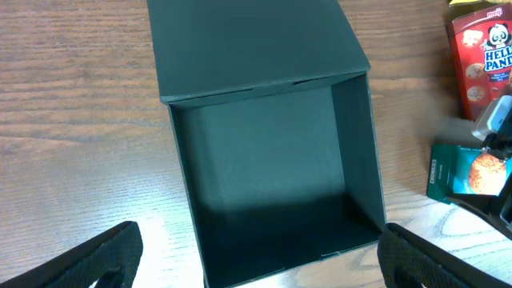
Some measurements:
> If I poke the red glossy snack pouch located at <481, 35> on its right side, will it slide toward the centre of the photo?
yes
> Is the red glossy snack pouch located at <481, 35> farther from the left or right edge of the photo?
left
